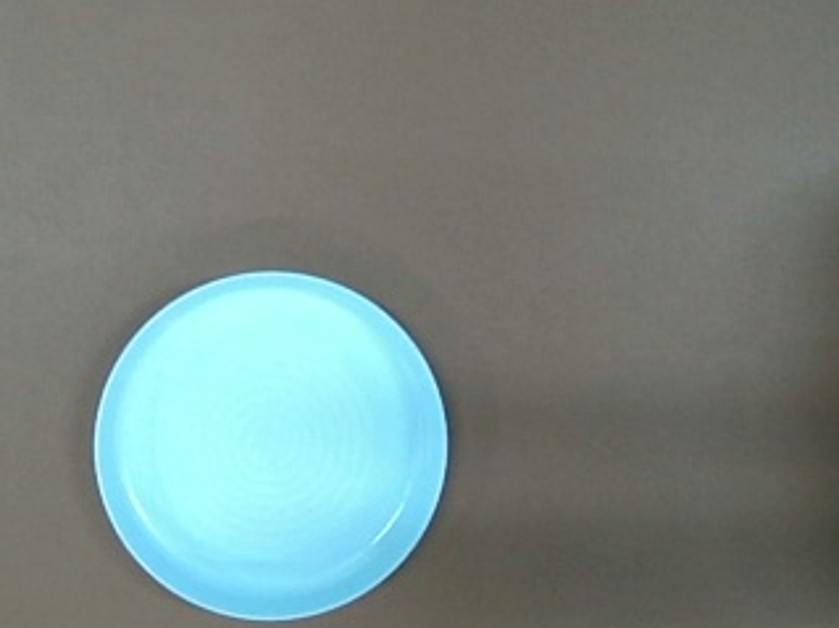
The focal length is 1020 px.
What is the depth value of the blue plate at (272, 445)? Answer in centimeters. I'd estimate 55.0 cm.
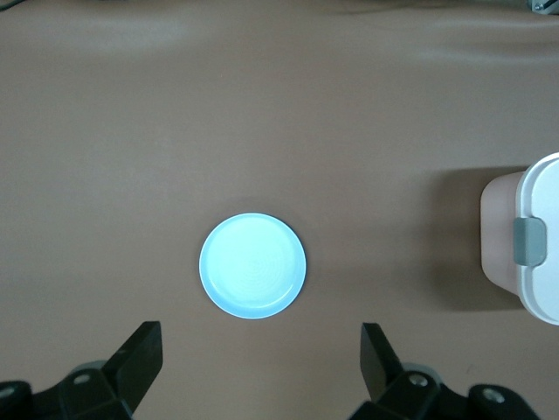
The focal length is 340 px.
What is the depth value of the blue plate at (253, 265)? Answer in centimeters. I'd estimate 60.3 cm.
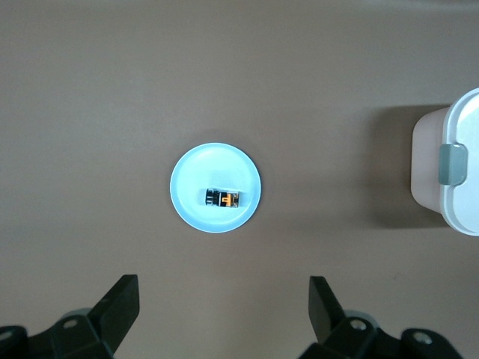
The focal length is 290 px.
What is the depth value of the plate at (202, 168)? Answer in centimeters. I'd estimate 60.2 cm.
